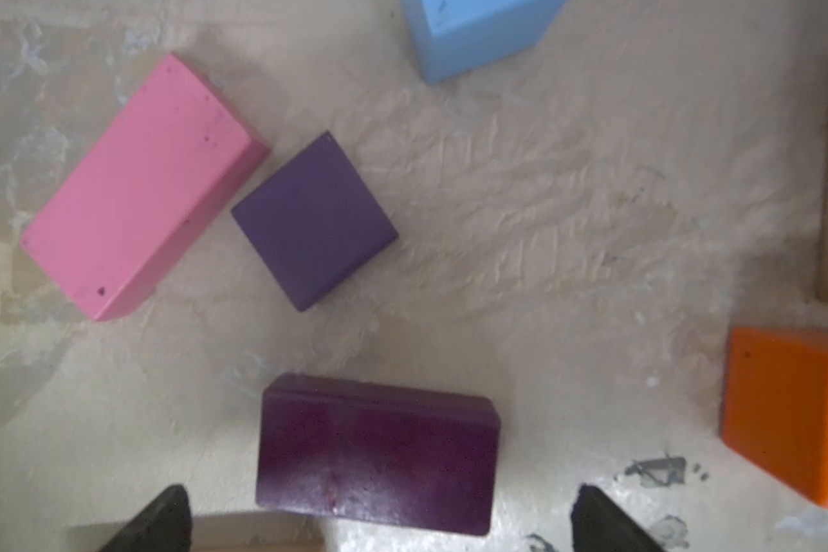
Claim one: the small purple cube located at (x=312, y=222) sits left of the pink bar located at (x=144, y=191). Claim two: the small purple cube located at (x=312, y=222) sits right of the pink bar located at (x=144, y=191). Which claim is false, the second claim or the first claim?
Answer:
The first claim.
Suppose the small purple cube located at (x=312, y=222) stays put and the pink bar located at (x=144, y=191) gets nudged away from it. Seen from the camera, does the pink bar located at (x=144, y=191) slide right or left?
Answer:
Left.
